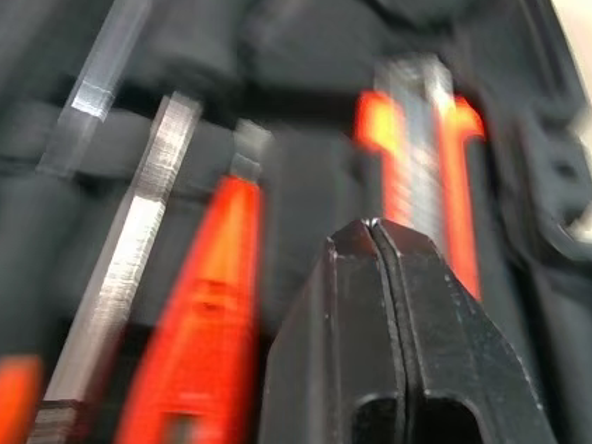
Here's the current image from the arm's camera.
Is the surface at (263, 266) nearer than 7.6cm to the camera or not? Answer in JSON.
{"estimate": false}
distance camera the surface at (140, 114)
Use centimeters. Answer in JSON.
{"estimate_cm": 14.1}
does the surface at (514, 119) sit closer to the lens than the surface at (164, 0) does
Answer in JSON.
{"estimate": true}
